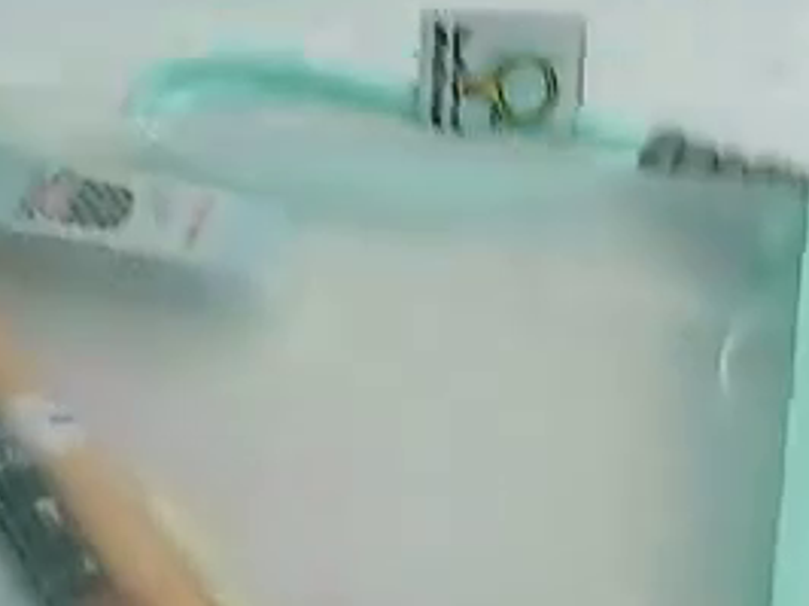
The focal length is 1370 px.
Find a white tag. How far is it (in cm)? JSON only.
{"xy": [497, 71], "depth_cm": 26.7}
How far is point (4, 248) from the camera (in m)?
0.238
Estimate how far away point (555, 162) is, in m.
0.261
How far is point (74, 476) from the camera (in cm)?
20.0
